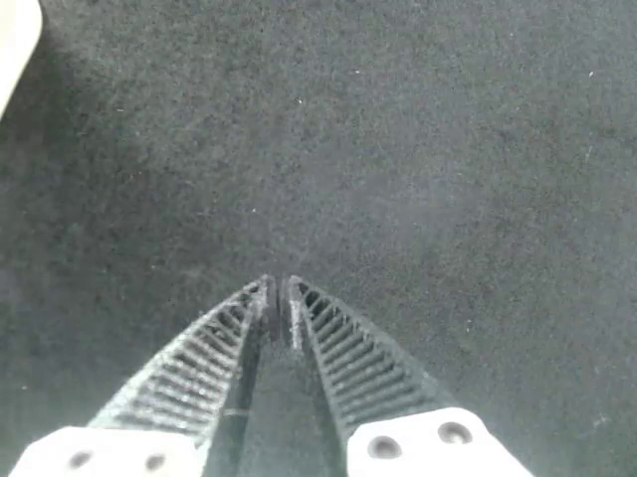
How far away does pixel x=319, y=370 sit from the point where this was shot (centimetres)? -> about 9.8 centimetres
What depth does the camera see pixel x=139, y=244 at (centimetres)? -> about 15.1 centimetres
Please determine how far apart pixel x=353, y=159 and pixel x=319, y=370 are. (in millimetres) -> about 89 millimetres
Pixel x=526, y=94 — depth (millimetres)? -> about 180 millimetres
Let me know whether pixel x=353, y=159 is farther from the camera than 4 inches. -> yes
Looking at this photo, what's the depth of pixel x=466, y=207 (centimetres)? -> about 17.3 centimetres
